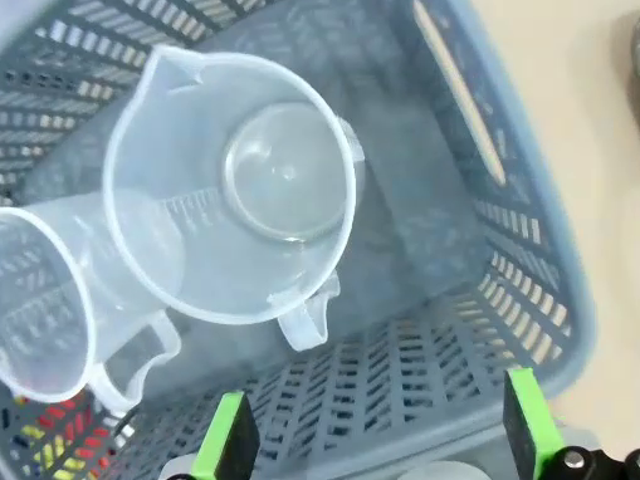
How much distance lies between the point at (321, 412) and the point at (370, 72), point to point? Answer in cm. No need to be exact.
18 cm
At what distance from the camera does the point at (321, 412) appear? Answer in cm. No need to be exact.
20 cm
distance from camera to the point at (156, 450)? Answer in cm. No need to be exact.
24 cm
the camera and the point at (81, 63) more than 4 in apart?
yes
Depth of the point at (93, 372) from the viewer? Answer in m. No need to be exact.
0.20 m
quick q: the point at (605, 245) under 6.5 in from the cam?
no
